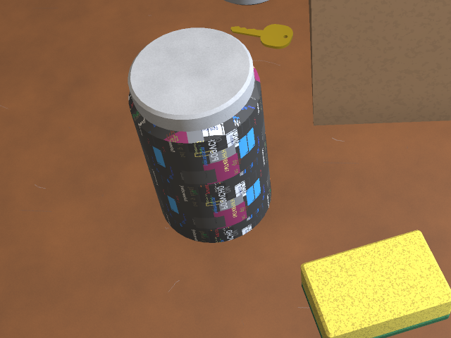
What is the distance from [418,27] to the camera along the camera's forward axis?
51.9 centimetres

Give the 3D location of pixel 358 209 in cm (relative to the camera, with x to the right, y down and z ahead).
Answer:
(9.9, 3.0, 55.6)

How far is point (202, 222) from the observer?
1.717 feet

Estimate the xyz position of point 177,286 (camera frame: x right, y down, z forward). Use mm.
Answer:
(-34, 85, 533)

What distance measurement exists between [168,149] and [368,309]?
16.4cm

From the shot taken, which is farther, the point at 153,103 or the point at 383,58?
the point at 383,58

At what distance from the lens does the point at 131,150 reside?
61.4cm

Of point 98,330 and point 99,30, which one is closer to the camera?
point 98,330

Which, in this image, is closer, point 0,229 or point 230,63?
point 230,63

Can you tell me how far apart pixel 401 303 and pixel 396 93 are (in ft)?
0.577

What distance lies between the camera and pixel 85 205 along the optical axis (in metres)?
0.585

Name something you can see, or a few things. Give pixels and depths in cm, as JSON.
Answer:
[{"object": "jar", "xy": [202, 132], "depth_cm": 45.0}, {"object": "sponge", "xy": [377, 289], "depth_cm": 48.3}]

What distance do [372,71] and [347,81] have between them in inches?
0.82

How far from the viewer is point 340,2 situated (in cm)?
50.4

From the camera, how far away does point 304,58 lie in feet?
2.150

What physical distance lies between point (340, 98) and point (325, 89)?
16 millimetres

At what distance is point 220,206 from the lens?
0.509 metres

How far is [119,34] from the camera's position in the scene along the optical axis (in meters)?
0.700
